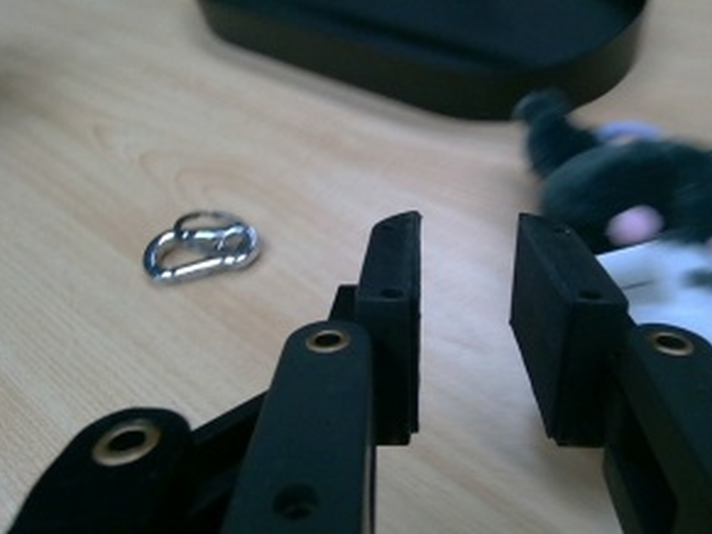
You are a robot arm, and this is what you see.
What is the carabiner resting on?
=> The carabiner is resting on the light wood-grain tabletop.
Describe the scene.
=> A black two-jawed gripper is open above a light wood-grain table. A shiny metal carabiner lies to the left, a dark plush toy sits to the right, and part of a black tray-like container is visible at the top.
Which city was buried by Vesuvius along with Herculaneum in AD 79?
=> Pompeii
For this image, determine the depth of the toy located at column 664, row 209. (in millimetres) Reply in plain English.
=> The camera is 152 mm from the toy located at column 664, row 209.
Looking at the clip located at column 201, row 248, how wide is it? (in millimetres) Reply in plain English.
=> 47 mm
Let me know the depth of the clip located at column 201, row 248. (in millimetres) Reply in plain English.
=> 219 mm.
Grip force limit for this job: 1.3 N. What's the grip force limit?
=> The grip force limit is 1.3 N.
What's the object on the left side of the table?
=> It is a silver metal carabiner clip with a small ring.
